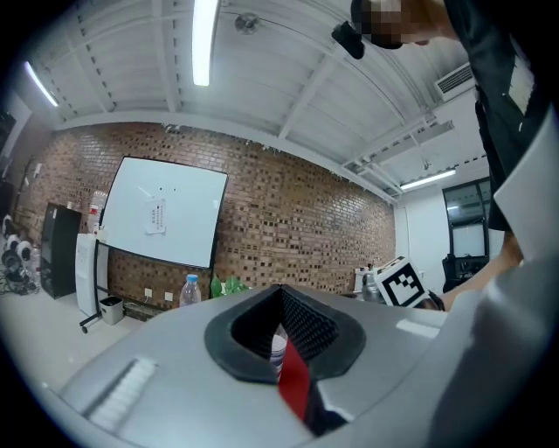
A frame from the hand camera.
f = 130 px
Q1. distance camera the point at (291,185)
Answer in m. Tell me briefly.
A1. Roughly 1.83 m from the viewpoint.

Q2. Find the distance between the point at (179,189) and the camera. Answer in m. Tell me briefly.
A2. 1.02 m, roughly.

Q3. Which one is closer up, the point at (343,229) or the point at (264,167)? Answer in a sentence.
A3. The point at (264,167) is nearer the lens.

Q4. Tell me the distance from the viewpoint to the point at (252,185). Answer in m. Answer in a sentence.
A4. It's 1.62 m away.

Q5. For the log: distance between the point at (252,185) and the point at (291,185) (m)? Answer in a sentence.
A5. It comes to 0.55 m.

Q6. I'd like the distance from the camera to the point at (293,264). Answer in m. Tell me briefly.
A6. Approximately 1.65 m.

Q7. Camera-to-point at (278,110) range (m)? Answer in a sentence.
A7. I'd say 1.62 m.

